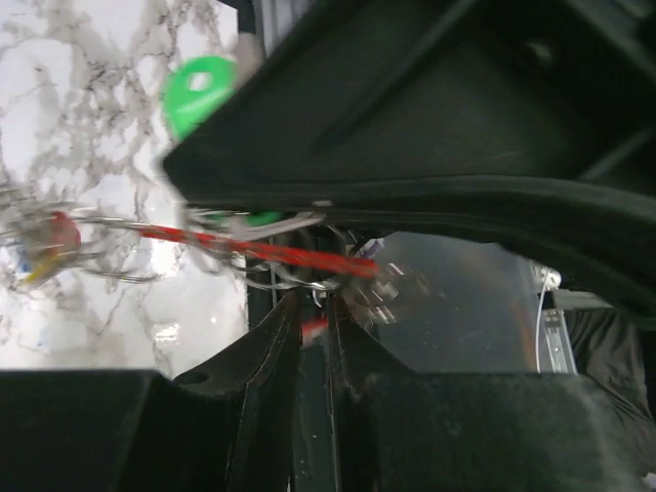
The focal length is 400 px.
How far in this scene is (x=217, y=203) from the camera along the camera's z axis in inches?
3.37

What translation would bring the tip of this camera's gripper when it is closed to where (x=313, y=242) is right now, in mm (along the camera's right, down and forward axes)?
(-12, -28, 276)

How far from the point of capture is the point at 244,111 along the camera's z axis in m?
0.085

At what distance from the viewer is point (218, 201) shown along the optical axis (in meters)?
0.085

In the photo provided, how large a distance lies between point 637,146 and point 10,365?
0.339m

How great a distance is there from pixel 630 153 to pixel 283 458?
0.329ft

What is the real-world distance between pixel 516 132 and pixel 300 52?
0.154ft

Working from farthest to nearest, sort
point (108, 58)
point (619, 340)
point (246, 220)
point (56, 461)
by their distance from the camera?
point (619, 340), point (108, 58), point (246, 220), point (56, 461)

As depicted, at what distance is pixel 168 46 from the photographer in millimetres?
393

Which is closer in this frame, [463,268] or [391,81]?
[391,81]

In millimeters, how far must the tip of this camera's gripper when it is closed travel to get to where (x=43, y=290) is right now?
239

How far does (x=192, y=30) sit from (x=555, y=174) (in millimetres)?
446

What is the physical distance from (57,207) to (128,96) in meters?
0.123

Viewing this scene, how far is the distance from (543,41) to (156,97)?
0.377 metres

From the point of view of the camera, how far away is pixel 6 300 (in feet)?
0.882

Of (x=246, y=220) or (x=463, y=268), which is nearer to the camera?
(x=246, y=220)

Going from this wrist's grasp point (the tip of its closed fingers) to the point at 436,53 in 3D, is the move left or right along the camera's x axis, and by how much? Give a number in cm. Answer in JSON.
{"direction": "right", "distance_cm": 2.7}

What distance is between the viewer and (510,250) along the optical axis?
93 mm

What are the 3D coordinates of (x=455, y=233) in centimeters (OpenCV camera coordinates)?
(2.9, -0.4, 9.2)

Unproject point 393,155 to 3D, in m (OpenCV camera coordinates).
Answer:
(0.012, -0.019, 0.079)

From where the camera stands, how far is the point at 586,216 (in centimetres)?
6.5

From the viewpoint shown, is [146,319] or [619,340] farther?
[619,340]

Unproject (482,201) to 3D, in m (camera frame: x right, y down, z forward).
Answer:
(0.027, -0.009, 0.071)

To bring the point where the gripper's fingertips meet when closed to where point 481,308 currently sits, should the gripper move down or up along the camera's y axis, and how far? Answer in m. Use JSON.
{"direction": "down", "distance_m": 0.065}

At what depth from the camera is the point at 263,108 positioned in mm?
85

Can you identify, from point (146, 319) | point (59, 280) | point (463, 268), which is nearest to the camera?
point (59, 280)

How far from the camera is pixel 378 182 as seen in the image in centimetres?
7.6
